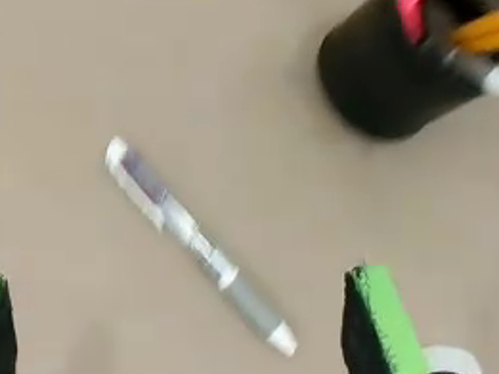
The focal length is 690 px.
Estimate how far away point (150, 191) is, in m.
0.345
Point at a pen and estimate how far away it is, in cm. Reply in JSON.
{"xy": [132, 174], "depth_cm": 34.7}
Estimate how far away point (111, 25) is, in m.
0.377
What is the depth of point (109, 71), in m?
0.369
